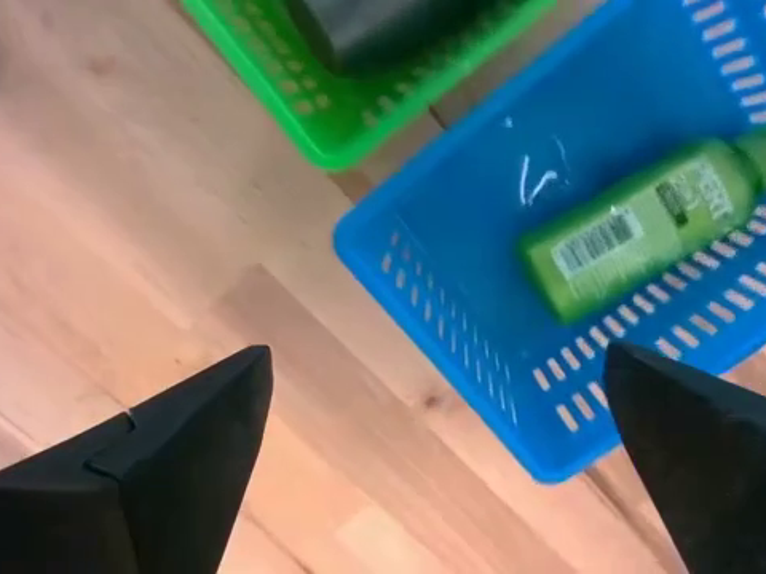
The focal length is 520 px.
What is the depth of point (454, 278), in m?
0.21
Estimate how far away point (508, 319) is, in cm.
21.3
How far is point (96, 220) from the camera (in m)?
0.20
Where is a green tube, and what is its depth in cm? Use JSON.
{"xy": [659, 224], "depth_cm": 17.5}
